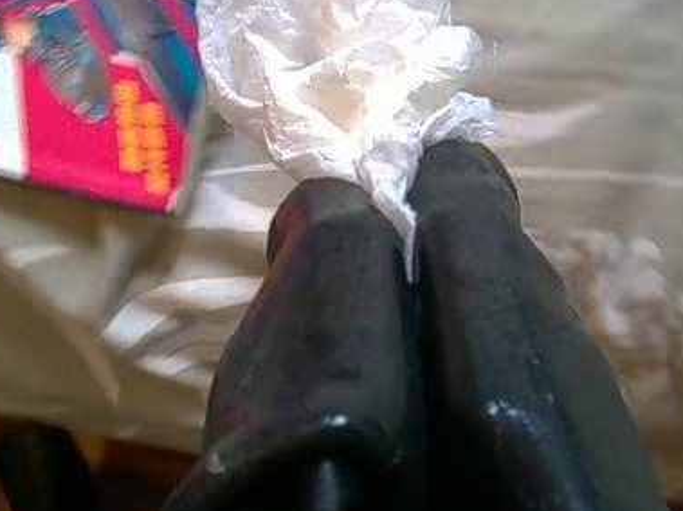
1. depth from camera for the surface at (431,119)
about 9.4 cm
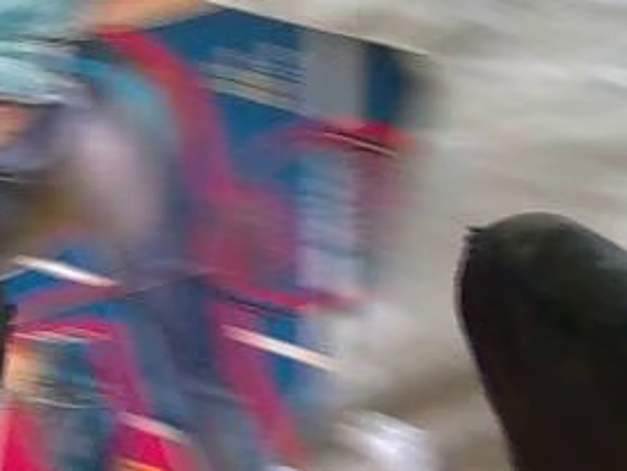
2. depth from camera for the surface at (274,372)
about 19.7 cm
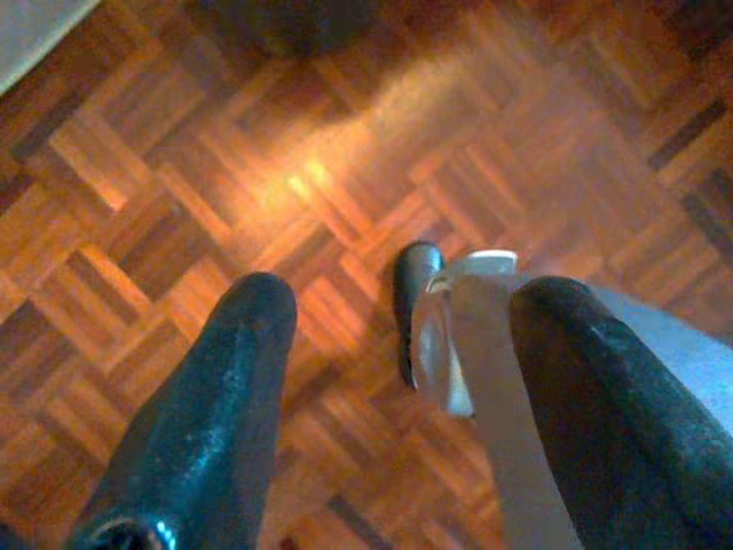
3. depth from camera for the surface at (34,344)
about 64.5 cm
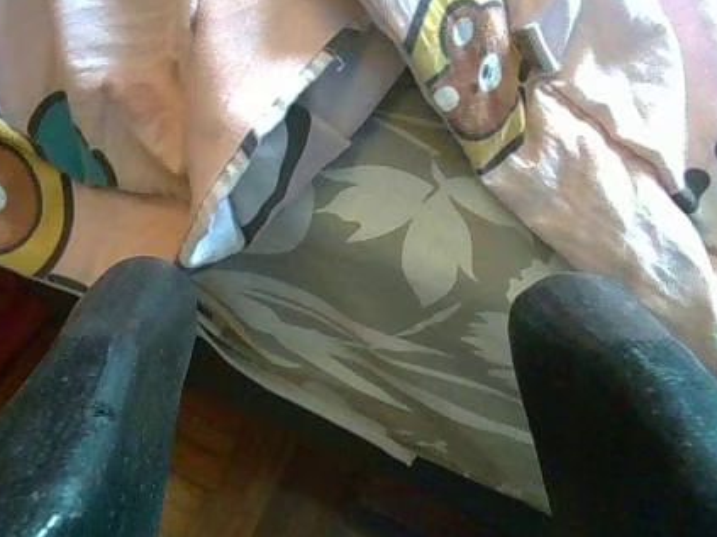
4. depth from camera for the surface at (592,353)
about 8.2 cm
